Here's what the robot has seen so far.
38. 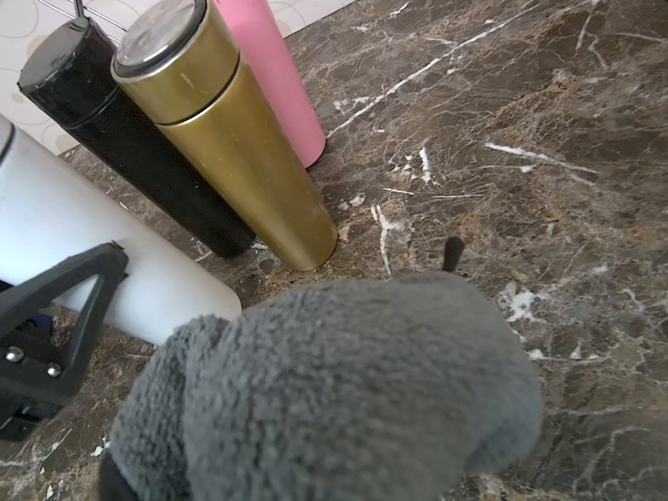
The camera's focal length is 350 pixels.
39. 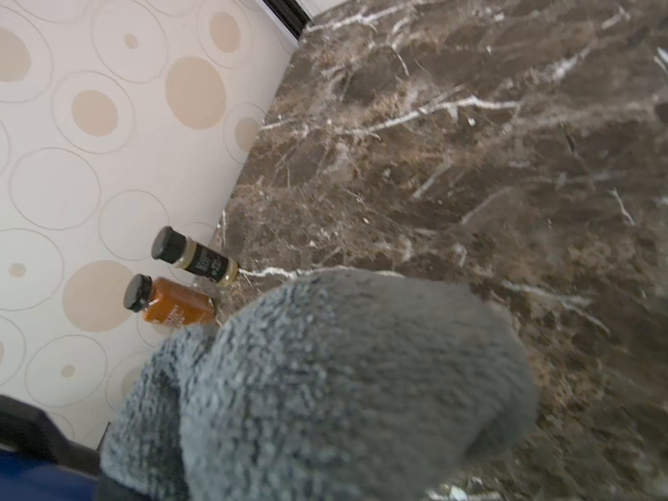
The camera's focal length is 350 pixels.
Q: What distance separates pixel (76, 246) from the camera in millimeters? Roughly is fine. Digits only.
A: 458
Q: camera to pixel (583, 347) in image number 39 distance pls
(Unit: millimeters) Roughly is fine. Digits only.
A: 221
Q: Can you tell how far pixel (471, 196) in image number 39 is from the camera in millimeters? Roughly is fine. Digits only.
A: 296
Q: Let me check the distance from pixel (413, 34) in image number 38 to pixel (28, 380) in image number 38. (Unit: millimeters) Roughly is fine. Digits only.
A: 476
